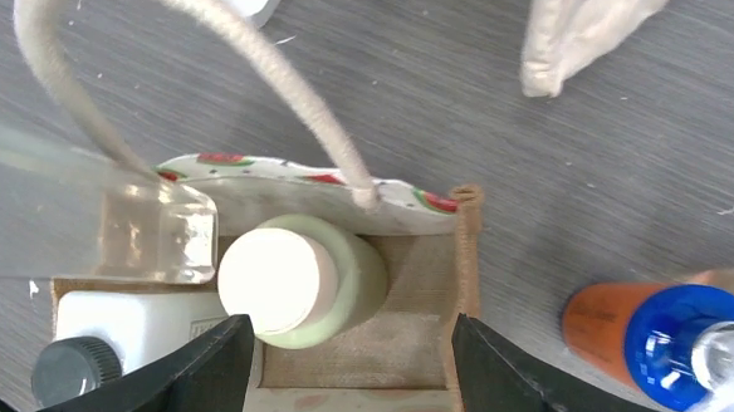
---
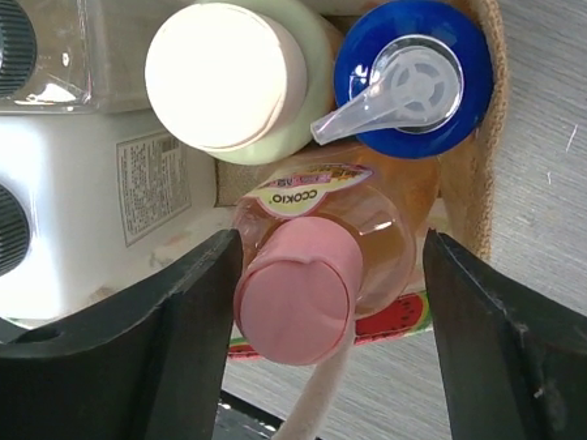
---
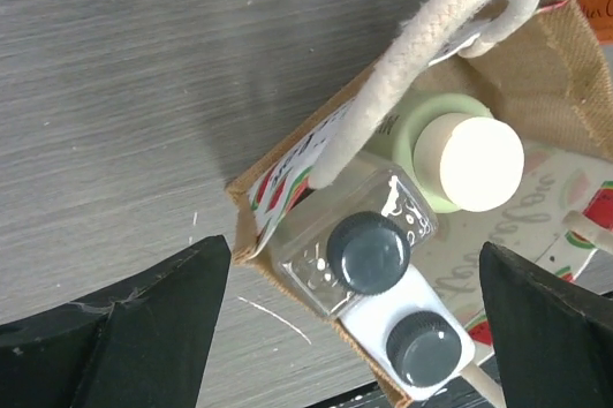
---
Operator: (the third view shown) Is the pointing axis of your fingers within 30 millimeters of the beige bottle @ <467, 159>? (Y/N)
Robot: N
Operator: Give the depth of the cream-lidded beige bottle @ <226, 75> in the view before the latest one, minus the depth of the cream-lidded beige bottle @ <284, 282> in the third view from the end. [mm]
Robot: -52
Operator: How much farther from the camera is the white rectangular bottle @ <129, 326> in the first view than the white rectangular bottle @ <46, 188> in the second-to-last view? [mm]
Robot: 47
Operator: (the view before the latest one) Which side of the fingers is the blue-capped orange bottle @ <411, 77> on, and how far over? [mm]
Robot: right 23
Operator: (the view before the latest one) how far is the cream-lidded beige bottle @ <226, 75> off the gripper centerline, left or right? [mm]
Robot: left 33
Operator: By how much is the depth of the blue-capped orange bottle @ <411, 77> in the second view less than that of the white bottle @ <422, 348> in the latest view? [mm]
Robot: 70
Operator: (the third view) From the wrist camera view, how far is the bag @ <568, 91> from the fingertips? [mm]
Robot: 179
